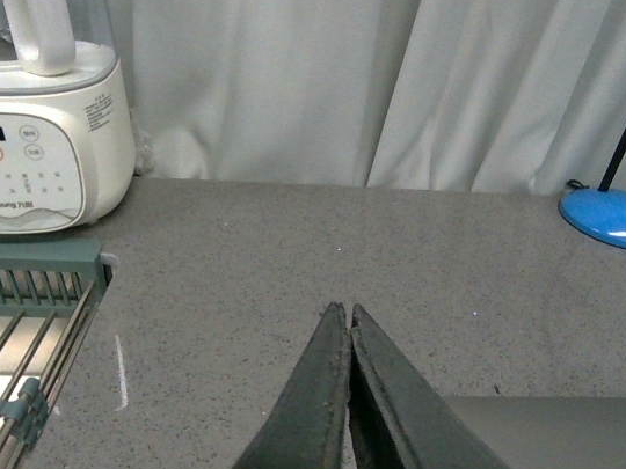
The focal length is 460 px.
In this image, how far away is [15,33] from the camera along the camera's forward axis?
42.2 centimetres

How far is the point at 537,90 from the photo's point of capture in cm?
59.4

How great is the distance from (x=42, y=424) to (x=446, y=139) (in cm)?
58.1

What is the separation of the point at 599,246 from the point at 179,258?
1.716 ft

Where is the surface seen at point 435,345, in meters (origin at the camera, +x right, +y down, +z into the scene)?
(0.112, 0.102, 0.428)

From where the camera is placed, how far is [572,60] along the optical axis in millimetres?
580

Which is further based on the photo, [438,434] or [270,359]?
[270,359]

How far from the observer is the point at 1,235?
50.0 centimetres

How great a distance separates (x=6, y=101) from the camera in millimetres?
417

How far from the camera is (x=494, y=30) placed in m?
0.570

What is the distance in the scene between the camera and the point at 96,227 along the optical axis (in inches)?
21.05

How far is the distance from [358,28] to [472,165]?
0.865ft

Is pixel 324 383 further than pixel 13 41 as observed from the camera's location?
No

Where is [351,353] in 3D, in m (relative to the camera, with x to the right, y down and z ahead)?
(0.007, 0.021, 0.082)

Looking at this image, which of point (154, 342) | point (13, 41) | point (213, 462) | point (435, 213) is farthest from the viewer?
point (435, 213)

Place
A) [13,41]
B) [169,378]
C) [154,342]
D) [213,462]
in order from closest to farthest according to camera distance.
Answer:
[213,462]
[169,378]
[154,342]
[13,41]

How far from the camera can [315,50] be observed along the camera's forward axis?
0.555 m

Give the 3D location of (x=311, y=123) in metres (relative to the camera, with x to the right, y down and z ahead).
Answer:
(-0.003, -0.147, 0.609)

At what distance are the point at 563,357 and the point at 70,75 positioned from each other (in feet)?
1.804

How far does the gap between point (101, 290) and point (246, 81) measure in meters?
0.304

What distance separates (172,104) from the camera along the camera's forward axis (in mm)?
605

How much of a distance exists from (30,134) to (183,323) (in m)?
0.232

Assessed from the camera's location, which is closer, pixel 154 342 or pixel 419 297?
pixel 154 342
